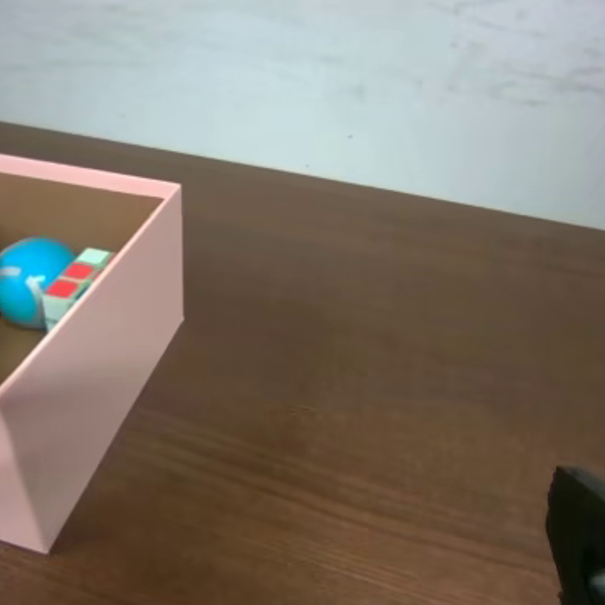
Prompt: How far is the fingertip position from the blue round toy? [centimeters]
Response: 28.9

